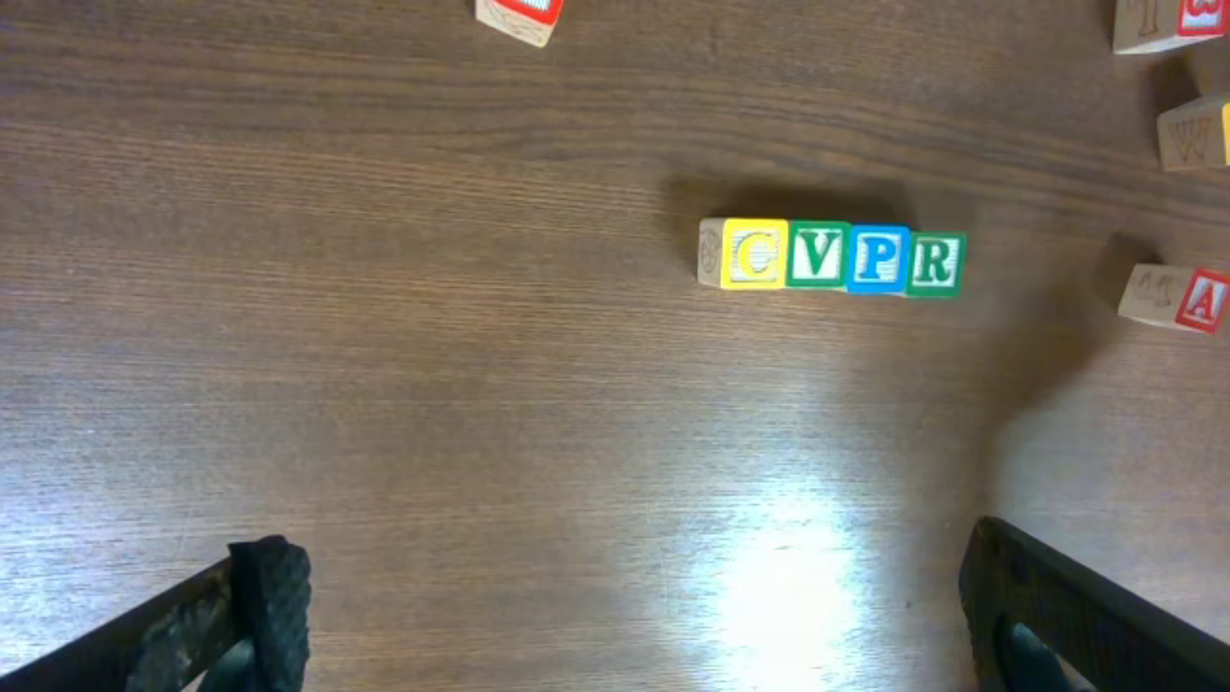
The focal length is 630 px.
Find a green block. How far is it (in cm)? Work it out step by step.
Position in the image: (817, 237)
Endpoints: (816, 288), (820, 221)
Apparent size = sqrt((820 - 816)^2 + (288 - 221)^2) = 67 px
Physical size ≈ 2.9 cm
Depth = focal length * physical size / apparent size = 630 * 2.9 / 67 = 27.3 cm
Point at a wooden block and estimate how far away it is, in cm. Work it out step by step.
Position in the image: (1194, 125)
Endpoints: (1193, 103), (1198, 168)
Apparent size = sqrt((1198 - 1193)^2 + (168 - 103)^2) = 65 px
Physical size ≈ 3.3 cm
Depth = focal length * physical size / apparent size = 630 * 3.3 / 65 = 32.0 cm
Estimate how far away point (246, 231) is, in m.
0.252
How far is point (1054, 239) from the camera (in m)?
0.336
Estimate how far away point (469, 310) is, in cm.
27.8
